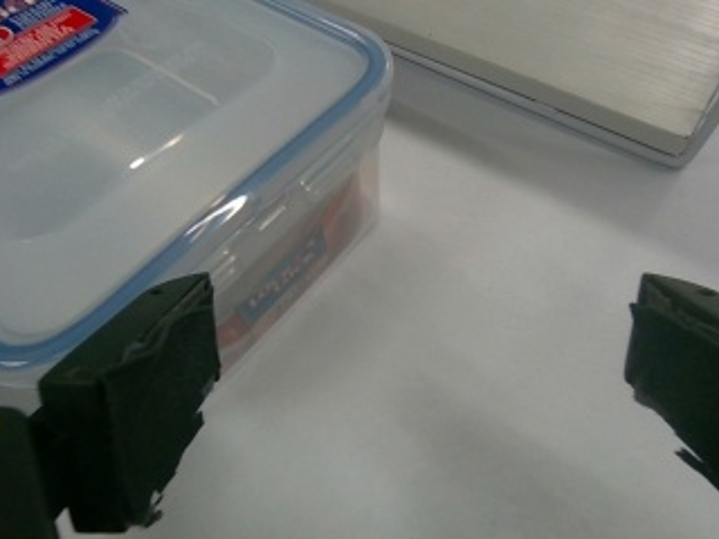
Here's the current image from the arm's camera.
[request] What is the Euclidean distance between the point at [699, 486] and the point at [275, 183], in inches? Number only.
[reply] 5.6
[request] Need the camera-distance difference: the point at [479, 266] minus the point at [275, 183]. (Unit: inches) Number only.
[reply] 2.4
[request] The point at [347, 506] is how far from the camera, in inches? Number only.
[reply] 5.4
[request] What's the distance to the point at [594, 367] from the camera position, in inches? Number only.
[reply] 6.0
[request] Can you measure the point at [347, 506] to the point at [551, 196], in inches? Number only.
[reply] 5.2
